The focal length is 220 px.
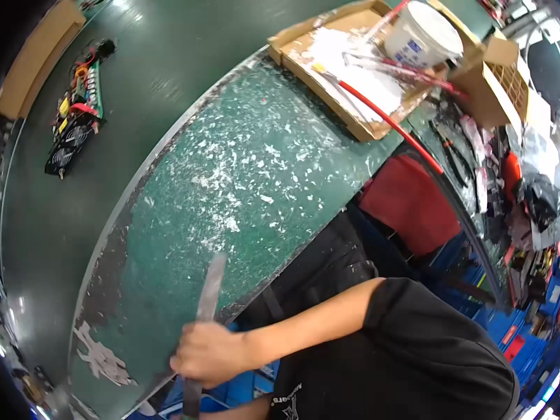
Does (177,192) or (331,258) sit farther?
(331,258)

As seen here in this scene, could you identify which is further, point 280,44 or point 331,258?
point 331,258

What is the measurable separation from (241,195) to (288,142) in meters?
0.103

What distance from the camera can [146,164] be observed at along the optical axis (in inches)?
11.89

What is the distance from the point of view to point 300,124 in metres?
0.306

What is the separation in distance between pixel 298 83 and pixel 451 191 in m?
0.354

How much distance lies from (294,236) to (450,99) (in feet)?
1.387

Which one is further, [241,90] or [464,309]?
[464,309]

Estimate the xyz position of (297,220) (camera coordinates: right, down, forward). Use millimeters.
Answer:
(25, 15, 313)

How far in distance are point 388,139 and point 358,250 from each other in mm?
296

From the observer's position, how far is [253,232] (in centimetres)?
31.3

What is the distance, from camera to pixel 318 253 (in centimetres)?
49.3

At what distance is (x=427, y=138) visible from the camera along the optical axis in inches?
12.27

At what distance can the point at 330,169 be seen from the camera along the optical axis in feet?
1.024

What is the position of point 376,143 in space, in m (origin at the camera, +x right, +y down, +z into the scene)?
(0.153, -0.109, 0.311)

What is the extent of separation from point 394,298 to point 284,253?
0.170m

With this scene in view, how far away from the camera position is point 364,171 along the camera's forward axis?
0.313 m

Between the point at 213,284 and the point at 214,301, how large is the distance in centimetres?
2.5

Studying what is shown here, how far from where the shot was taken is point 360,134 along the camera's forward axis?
1.008 ft

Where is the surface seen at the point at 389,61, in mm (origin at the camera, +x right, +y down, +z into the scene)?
(187, -271, 281)

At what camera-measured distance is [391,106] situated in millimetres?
308
